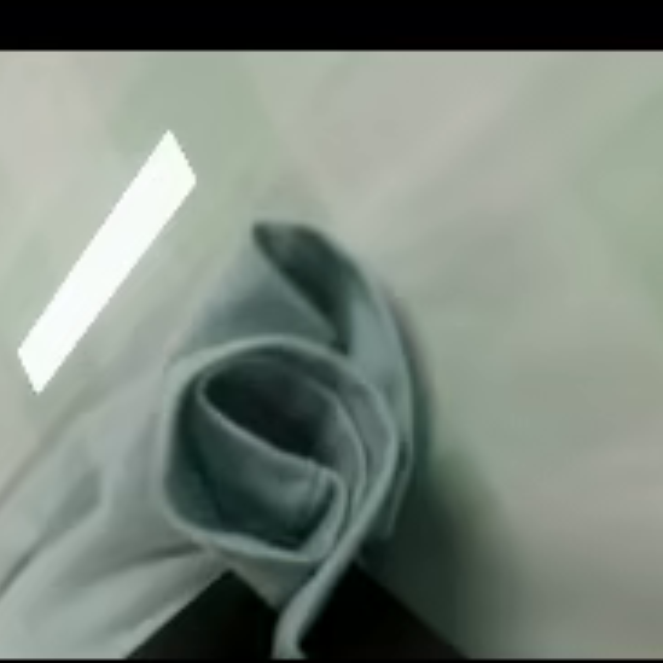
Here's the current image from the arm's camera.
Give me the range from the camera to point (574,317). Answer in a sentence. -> The depth is 0.132 m.
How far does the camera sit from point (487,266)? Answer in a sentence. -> I'd estimate 0.139 m.
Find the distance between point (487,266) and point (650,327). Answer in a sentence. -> I get 0.028 m.
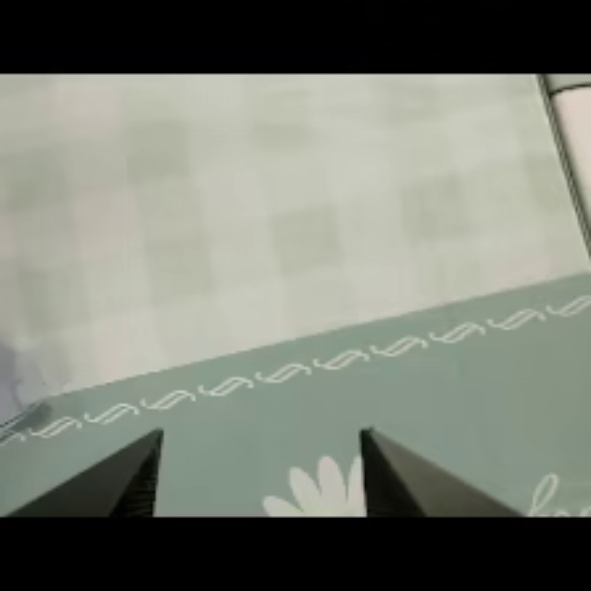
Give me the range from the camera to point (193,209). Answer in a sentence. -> The depth is 0.373 m.
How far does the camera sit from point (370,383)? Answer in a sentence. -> I'd estimate 0.350 m.
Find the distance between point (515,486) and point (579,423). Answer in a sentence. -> I get 0.052 m.
